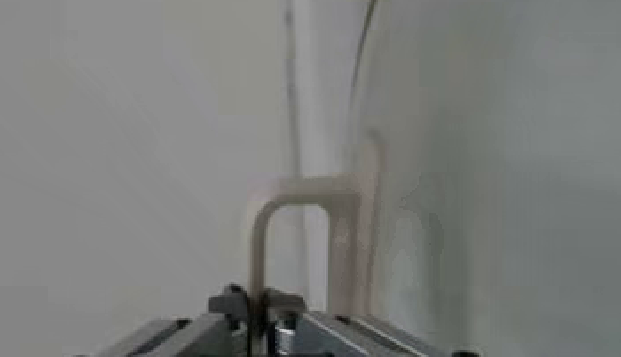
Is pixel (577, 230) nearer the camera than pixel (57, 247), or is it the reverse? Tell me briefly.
It's pixel (577, 230).
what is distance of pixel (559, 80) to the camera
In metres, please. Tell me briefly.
0.17 metres.
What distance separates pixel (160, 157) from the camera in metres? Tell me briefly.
Roughly 0.55 metres from the viewpoint.
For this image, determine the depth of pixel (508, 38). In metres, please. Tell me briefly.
The camera is 0.19 metres from pixel (508, 38).
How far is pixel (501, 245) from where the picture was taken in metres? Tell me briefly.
Roughly 0.20 metres.
